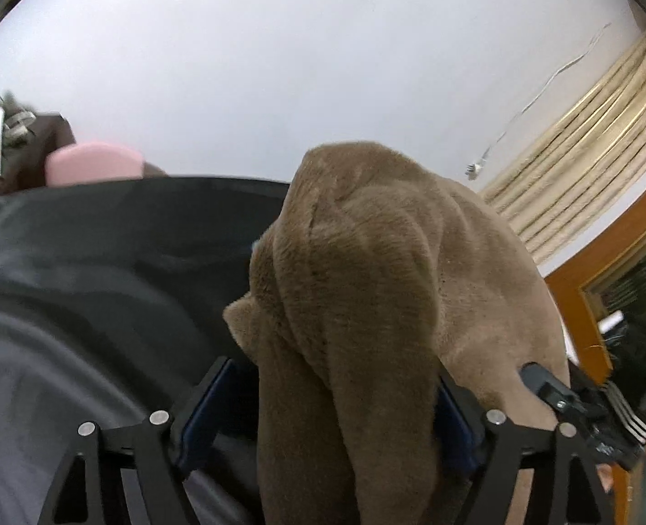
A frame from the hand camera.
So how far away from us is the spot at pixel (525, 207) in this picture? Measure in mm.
821
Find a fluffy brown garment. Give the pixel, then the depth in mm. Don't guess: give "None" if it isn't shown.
(376, 257), 85 mm
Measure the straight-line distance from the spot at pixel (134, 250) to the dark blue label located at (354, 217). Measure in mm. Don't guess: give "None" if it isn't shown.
None
